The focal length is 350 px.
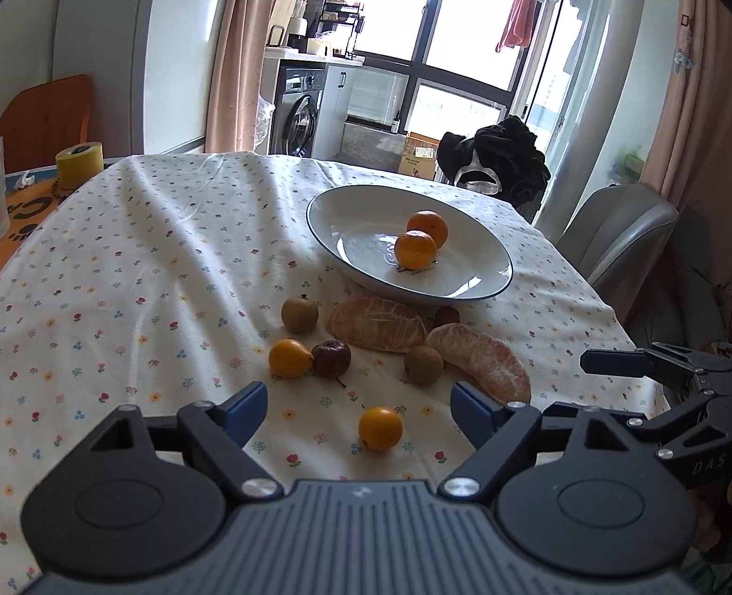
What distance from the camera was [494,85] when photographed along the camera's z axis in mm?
2273

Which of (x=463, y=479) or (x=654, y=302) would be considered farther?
(x=654, y=302)

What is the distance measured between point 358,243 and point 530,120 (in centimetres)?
214.7

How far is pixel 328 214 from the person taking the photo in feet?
1.12

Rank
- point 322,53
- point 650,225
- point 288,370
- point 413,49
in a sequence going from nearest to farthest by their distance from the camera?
point 288,370 < point 650,225 < point 322,53 < point 413,49

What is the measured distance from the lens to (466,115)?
2.52 meters

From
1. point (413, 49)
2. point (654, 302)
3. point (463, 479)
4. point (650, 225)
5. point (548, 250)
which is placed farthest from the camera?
point (413, 49)

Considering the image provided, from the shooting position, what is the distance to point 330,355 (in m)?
0.21

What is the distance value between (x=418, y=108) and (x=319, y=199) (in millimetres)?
2733

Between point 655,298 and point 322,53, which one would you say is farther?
point 322,53

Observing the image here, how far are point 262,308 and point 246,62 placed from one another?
120.6 centimetres

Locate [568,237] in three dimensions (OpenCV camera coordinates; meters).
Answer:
(0.809, -0.241, 1.193)

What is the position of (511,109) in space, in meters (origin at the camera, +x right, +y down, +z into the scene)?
(1.168, -1.507, 2.284)

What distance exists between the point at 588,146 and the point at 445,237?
3.860 ft

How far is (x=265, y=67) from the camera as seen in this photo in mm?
1306

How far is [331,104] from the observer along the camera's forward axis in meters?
2.18

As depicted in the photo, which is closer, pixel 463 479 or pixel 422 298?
pixel 463 479

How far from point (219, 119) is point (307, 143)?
0.99 m

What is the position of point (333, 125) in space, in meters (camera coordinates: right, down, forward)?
(-0.243, -1.334, 2.426)

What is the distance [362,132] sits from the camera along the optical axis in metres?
2.70

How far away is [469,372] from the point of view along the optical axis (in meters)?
0.24

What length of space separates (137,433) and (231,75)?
129.9cm

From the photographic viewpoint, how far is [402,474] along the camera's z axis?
0.586 feet
